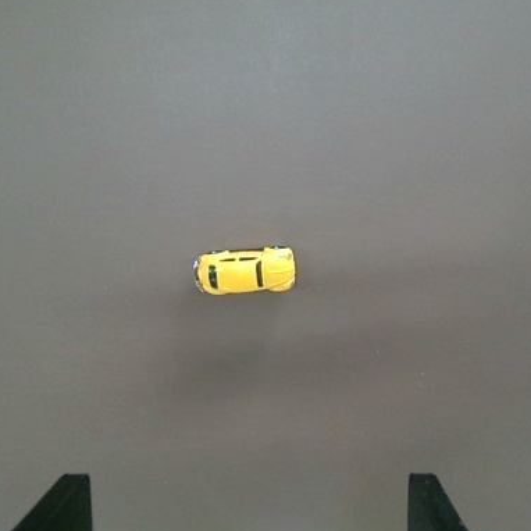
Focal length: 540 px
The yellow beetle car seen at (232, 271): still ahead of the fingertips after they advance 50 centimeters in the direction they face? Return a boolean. false
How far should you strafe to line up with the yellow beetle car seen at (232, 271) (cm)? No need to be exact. 5 centimeters to the left.
